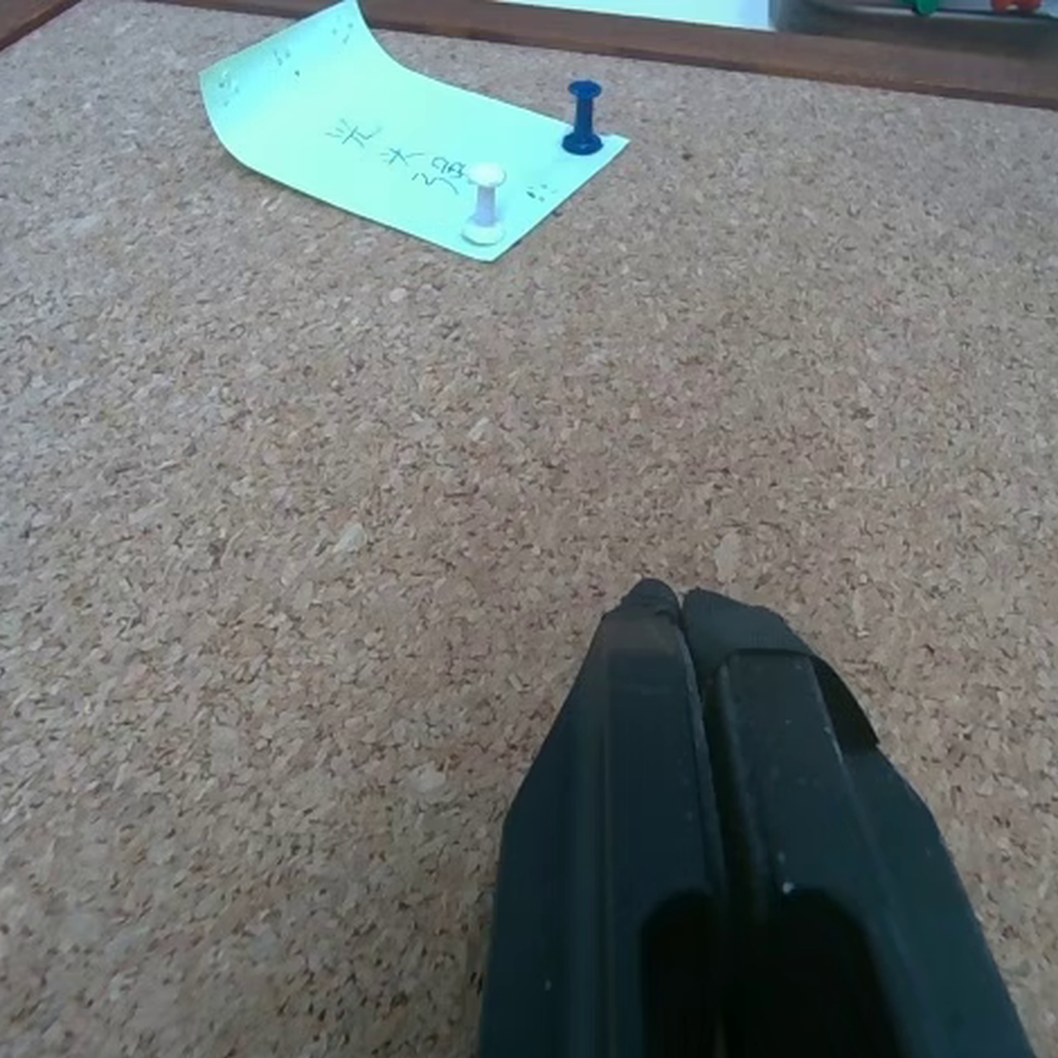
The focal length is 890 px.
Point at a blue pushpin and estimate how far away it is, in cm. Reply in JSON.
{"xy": [584, 140], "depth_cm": 17.7}
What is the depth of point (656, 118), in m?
0.188
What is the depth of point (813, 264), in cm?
15.4
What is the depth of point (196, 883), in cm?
8.7
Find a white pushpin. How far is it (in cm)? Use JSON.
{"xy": [482, 230], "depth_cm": 15.7}
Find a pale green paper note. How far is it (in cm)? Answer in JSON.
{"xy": [314, 106], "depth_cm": 18.6}
